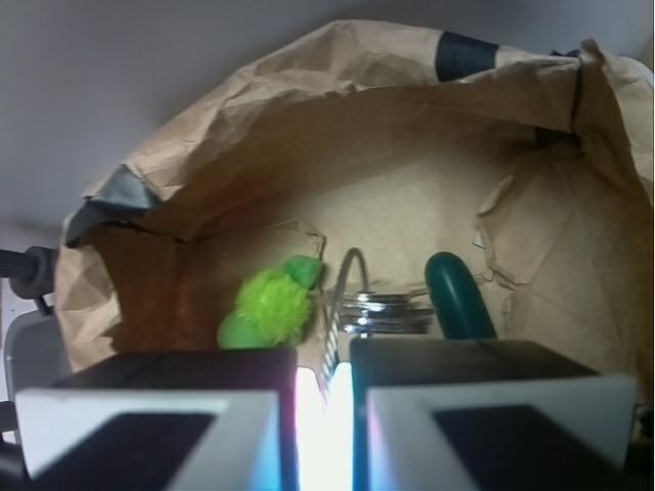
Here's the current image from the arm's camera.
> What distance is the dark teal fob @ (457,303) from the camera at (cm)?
16.0 cm
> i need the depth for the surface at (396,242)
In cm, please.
21.0 cm
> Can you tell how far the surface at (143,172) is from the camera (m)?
0.139 m
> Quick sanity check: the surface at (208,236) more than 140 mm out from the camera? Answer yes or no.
yes
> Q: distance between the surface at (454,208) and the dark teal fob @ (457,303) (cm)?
6.8 cm
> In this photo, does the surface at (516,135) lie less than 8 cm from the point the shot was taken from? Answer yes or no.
no
